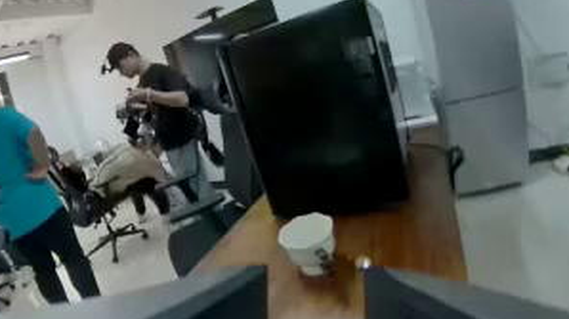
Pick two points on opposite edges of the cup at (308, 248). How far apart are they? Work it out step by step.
Actual span ≈ 11.7 cm
Edges: (303, 216), (313, 276)
Span in the image = √((313 - 303)² + (276 - 216)²) = 61 px
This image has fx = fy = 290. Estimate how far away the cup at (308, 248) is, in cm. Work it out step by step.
Distance from the camera = focal length × actual span / span in the image = 290 × 11.7 / 61 = 55.6 cm
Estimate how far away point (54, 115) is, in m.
3.76
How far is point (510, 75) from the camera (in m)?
1.46
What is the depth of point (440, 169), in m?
0.76
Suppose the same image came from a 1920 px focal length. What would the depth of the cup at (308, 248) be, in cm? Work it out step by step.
Distance from the camera = focal length × actual span / span in the image = 1920 × 11.7 / 61 = 368.3 cm
